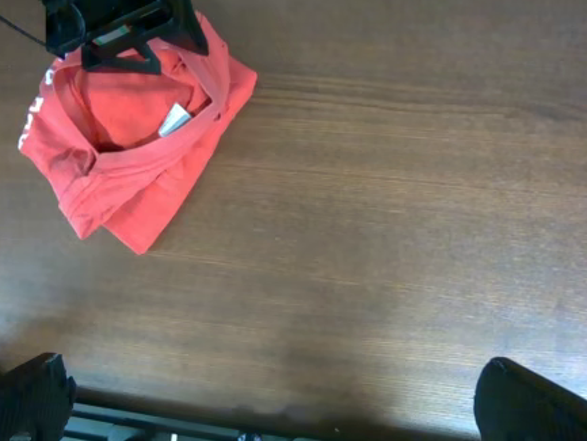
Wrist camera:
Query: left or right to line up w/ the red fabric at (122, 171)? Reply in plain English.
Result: Should be left.
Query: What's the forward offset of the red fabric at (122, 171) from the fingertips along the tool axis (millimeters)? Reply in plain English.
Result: It's 317 millimetres.
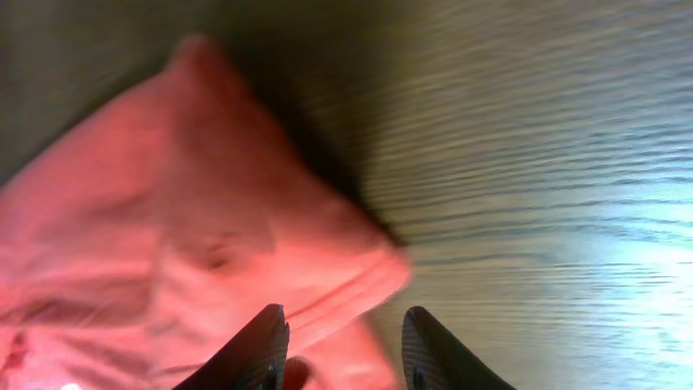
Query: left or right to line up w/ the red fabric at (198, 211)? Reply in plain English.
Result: Should be left.
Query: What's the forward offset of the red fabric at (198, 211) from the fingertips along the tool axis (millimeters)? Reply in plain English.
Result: It's 68 millimetres.
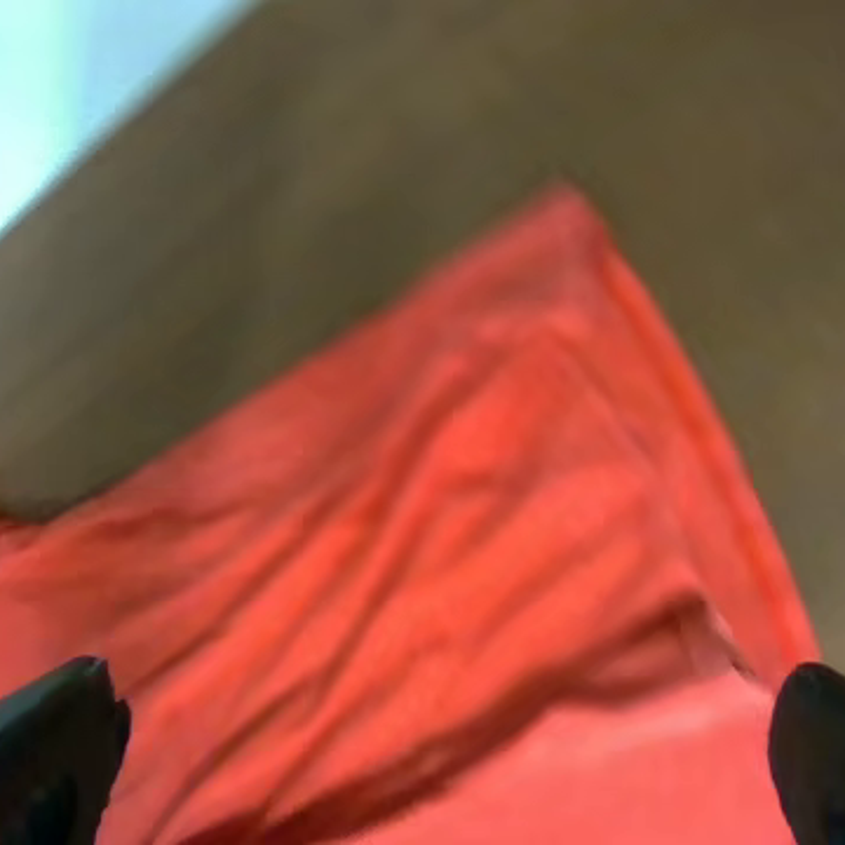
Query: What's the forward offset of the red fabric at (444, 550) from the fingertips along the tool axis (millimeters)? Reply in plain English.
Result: It's 235 millimetres.
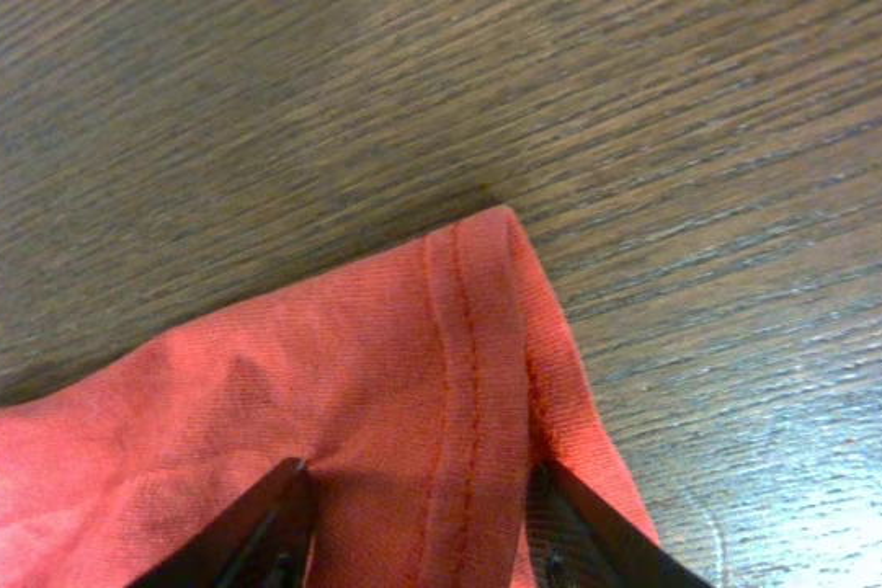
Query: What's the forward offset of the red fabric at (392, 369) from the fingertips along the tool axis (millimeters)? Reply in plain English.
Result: It's 9 millimetres.
